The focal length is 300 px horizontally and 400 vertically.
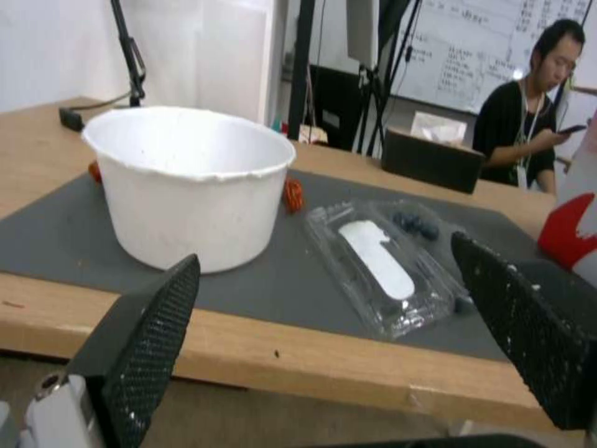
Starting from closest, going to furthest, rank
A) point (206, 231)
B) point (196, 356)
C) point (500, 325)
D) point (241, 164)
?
point (500, 325) < point (196, 356) < point (206, 231) < point (241, 164)

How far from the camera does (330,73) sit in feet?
8.44

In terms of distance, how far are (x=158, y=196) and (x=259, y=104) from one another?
555mm

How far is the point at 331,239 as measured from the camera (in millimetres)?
397

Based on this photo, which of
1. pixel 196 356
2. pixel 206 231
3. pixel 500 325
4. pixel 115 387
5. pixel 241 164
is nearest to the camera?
pixel 115 387

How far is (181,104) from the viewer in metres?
0.80

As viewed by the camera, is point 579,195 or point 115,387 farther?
point 579,195

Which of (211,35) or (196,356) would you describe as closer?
(196,356)

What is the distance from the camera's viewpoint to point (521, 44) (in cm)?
239.0

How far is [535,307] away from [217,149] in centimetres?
42.2

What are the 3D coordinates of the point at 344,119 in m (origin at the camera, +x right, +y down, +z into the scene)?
(0.400, -0.692, 2.597)

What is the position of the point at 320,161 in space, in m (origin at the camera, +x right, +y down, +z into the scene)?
(0.054, -0.117, 0.728)

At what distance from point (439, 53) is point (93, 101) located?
2.48 meters

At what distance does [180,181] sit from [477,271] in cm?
23.1

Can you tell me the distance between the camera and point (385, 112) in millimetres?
2652

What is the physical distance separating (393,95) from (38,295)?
265.9cm

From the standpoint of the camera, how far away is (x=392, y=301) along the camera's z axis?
0.31 metres

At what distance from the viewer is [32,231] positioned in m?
0.33

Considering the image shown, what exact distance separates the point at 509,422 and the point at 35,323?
0.40 metres

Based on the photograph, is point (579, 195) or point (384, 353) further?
point (579, 195)

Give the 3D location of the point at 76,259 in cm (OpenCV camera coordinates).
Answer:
(-22.6, 2.5, 30.4)

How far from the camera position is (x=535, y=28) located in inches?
92.45

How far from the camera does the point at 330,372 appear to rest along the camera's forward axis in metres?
0.25
